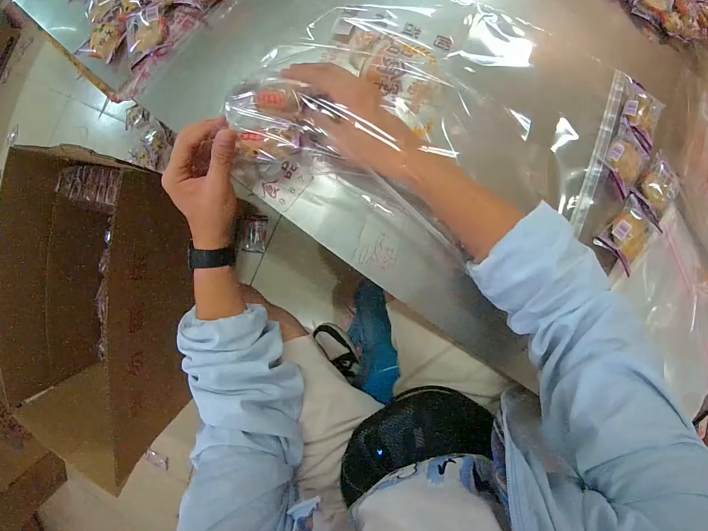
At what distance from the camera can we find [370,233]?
37.2cm

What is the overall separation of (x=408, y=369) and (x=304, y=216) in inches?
9.94

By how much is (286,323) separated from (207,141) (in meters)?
0.275

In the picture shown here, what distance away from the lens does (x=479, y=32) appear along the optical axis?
346 mm

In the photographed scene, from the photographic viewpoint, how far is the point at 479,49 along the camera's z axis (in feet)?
1.140

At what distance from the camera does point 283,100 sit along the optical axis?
300 mm

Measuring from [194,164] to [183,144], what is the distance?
0.076 ft

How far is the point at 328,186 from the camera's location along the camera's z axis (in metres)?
0.365

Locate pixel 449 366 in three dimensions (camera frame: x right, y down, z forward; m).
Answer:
(0.123, 0.133, 0.428)

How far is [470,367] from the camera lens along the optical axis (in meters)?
0.421

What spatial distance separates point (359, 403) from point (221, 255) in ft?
0.904

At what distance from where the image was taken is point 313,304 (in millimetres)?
1024

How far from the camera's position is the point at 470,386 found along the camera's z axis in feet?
1.401

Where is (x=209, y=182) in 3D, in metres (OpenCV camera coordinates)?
(-0.139, -0.077, 0.302)

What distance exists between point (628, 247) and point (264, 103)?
458 millimetres

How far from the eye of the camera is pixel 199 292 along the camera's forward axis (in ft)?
1.140

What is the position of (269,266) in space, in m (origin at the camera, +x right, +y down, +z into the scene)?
(-0.249, 0.002, 1.002)

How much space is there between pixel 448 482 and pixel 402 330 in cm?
22.6
